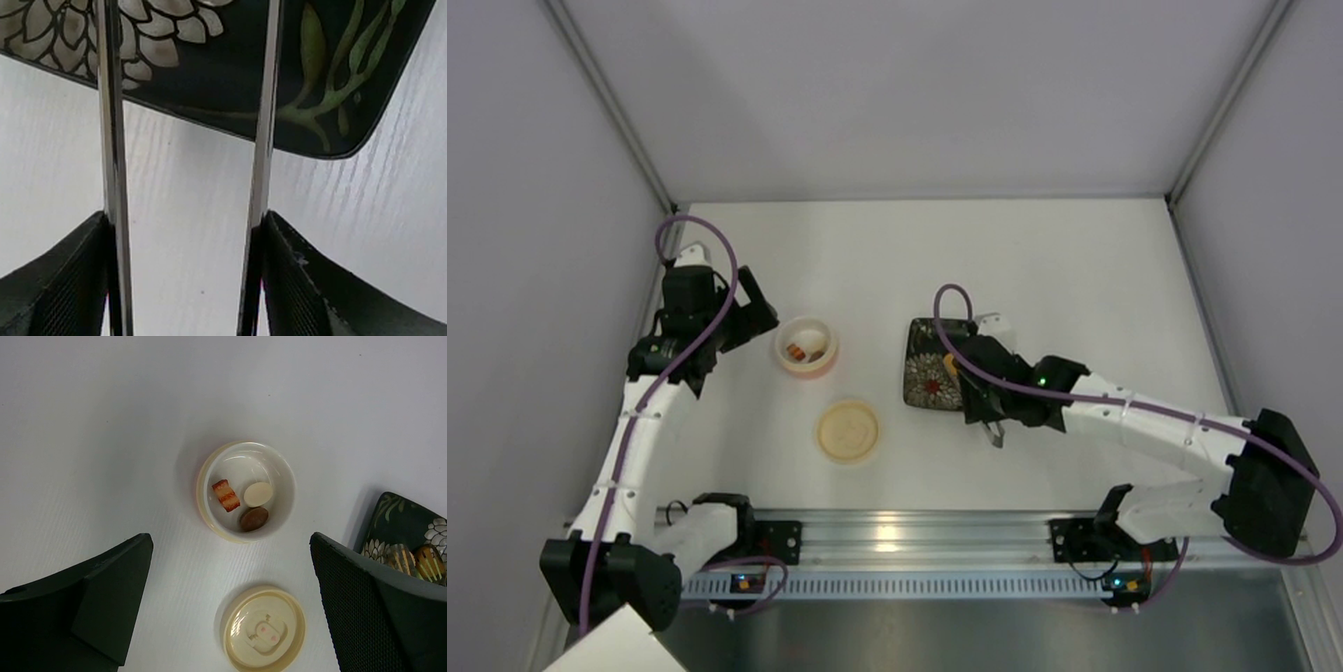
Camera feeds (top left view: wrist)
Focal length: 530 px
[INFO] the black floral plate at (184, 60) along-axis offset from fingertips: 8.6 centimeters
